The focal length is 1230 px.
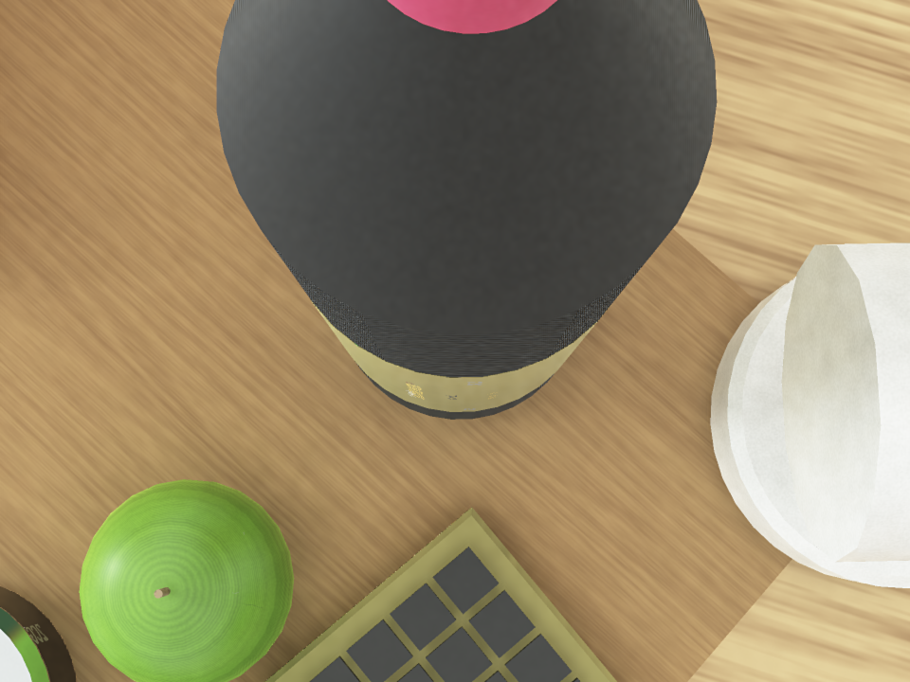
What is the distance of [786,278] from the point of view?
44.8cm

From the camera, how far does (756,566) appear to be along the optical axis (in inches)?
17.09

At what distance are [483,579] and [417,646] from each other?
0.104 feet

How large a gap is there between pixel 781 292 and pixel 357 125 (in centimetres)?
26.8

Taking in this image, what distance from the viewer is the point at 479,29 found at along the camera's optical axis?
5.92 inches

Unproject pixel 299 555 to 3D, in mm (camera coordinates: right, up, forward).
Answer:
(-55, -76, 434)

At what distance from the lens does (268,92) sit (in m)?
0.193

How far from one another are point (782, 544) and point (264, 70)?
0.934 feet

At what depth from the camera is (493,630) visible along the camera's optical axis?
0.415m

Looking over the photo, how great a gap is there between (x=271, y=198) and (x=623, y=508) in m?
0.263

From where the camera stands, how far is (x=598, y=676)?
0.416m

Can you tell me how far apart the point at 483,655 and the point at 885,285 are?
189 millimetres

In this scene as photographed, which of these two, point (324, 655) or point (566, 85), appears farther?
point (324, 655)

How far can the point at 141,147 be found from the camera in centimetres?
45.3

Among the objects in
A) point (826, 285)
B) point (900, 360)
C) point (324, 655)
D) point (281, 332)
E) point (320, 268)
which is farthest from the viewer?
point (281, 332)

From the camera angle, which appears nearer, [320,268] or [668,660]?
[320,268]

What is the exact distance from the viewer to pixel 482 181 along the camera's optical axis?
179 millimetres

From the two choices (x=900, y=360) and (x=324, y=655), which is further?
(x=324, y=655)

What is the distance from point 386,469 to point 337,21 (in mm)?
284

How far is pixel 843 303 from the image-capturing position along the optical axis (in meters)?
0.318

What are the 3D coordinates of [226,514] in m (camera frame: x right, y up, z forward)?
(-0.072, -0.055, 0.385)

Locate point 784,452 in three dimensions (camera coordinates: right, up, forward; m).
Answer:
(0.109, -0.037, 0.404)

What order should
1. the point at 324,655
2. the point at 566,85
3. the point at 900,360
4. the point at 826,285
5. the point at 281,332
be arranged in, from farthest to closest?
the point at 281,332 → the point at 324,655 → the point at 826,285 → the point at 900,360 → the point at 566,85
